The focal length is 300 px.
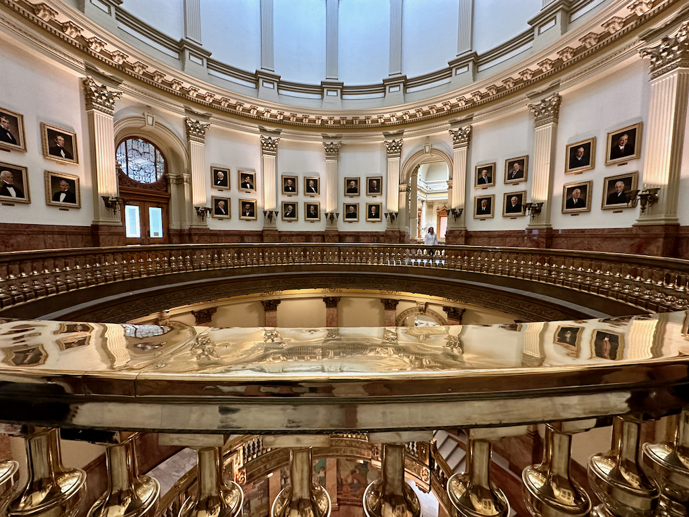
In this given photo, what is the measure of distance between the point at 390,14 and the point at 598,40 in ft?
32.2

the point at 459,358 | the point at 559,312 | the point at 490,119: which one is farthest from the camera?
the point at 490,119

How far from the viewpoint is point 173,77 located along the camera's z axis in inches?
452

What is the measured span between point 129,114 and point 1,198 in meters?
4.95

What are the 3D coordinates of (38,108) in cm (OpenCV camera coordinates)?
(-855, -420, 848)

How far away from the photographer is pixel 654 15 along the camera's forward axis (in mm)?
7727

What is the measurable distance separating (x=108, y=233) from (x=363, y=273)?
843 cm

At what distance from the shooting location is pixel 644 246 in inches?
311

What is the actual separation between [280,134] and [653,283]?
14.4m

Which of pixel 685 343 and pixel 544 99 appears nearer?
pixel 685 343

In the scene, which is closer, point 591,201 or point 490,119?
point 591,201

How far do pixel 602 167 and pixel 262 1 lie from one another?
52.5 ft

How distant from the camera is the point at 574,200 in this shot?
391 inches

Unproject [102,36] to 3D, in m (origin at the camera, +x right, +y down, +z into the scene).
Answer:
(-7.44, -6.84, 9.34)

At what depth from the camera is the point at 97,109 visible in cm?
970

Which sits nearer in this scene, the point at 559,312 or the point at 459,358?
the point at 459,358

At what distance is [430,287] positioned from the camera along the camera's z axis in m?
9.39

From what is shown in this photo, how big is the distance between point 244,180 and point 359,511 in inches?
565

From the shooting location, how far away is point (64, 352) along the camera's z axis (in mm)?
907

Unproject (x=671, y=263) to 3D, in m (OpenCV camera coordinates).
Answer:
(4.74, 0.07, 4.40)

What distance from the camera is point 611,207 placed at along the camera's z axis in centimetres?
887

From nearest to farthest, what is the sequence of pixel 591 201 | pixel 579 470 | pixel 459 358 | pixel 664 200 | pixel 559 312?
pixel 459 358, pixel 579 470, pixel 559 312, pixel 664 200, pixel 591 201

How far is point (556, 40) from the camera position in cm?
1015
